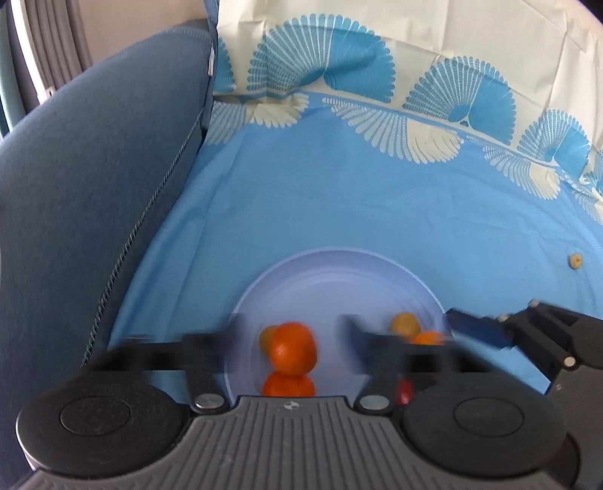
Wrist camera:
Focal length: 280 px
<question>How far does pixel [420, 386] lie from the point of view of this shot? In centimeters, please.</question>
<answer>Roughly 6.6 centimeters.</answer>
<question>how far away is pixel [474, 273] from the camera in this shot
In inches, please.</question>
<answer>It's about 10.9 inches away.</answer>
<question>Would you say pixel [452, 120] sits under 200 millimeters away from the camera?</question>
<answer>no</answer>
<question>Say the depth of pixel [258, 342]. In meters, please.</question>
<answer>Approximately 0.214 meters.</answer>
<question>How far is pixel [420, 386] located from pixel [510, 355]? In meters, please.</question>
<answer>They're about 0.259 meters apart.</answer>
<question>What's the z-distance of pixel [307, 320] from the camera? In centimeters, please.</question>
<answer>About 23.1 centimeters from the camera.</answer>
